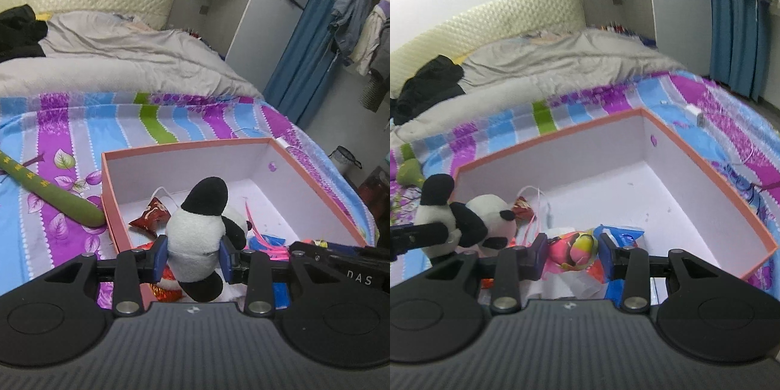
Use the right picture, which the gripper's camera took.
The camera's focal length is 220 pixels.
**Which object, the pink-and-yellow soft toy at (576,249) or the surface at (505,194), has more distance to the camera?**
surface at (505,194)

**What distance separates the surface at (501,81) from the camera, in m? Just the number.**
0.811

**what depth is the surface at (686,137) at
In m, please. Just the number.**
0.468

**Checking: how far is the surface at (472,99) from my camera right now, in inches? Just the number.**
24.1

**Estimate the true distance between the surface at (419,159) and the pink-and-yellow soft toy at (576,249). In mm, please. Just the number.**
712

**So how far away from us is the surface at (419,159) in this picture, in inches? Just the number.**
22.7

